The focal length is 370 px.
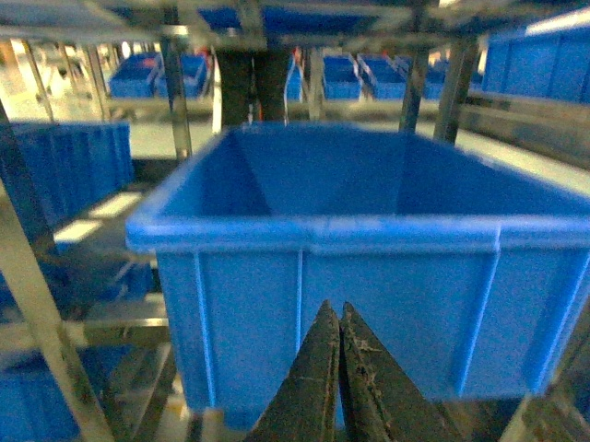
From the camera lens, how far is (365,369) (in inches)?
2.87

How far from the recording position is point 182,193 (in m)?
0.31

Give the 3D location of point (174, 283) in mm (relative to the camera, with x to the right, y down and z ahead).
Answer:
(-85, 36, 244)

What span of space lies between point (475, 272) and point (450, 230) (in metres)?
0.05

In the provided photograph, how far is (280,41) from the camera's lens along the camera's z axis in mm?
848

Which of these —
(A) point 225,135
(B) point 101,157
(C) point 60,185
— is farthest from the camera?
(B) point 101,157

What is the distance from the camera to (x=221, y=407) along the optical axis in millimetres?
300

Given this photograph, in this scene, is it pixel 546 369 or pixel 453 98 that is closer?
pixel 546 369

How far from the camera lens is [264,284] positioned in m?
0.25

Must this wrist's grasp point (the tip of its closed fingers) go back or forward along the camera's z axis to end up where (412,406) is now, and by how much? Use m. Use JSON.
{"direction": "back", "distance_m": 0.036}

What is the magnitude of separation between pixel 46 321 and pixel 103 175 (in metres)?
0.54

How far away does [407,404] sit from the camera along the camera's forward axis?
0.215 feet

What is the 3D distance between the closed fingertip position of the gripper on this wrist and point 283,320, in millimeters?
166

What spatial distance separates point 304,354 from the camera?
7.6cm

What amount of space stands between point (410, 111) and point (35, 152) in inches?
34.33

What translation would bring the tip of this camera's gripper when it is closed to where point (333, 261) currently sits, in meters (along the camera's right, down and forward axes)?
(0.011, -0.002, 0.140)

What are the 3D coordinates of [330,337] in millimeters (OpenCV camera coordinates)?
(6, 24, 82)

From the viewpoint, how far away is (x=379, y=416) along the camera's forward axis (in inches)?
2.55

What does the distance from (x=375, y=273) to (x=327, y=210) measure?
1.546ft

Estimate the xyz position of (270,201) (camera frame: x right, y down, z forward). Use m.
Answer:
(-0.061, -0.053, 0.705)

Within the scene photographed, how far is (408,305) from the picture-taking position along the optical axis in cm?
26.4

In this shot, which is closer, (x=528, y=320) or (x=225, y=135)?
(x=528, y=320)

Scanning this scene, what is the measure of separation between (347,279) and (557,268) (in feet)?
0.52

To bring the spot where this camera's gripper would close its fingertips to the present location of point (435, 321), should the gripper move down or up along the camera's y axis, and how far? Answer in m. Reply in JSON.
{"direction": "down", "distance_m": 0.047}

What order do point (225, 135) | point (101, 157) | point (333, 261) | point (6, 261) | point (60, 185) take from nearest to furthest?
point (333, 261), point (6, 261), point (225, 135), point (60, 185), point (101, 157)

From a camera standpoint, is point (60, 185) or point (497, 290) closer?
point (497, 290)

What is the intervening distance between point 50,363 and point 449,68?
1.02m
